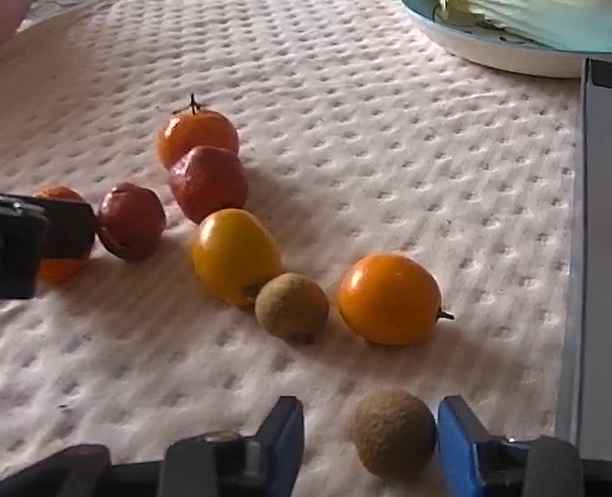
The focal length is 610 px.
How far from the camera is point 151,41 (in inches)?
18.56

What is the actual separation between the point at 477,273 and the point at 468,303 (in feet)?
0.057

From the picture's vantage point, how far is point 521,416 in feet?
0.603

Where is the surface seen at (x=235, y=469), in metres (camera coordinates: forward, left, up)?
(0.091, 0.011, -0.034)

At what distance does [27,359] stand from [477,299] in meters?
0.174

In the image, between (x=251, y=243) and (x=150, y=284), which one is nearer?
(x=251, y=243)

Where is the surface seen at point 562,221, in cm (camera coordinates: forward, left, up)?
(26.1, -11.4, 1.3)

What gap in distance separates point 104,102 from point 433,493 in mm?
330

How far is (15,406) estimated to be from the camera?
20.0 cm

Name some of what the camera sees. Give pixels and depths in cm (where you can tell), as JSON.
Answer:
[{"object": "grey box", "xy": [579, 248]}, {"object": "small brown fruit", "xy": [392, 434], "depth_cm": 16.4}]

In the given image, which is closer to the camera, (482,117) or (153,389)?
(153,389)

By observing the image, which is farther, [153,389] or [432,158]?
[432,158]

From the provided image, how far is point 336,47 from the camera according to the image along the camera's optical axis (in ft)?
1.423

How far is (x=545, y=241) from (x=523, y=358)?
0.234 feet

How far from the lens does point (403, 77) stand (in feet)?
1.279

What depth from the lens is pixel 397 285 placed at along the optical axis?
0.656 feet

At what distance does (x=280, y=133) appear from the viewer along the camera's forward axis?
34.0 cm

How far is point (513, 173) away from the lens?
29.3 cm
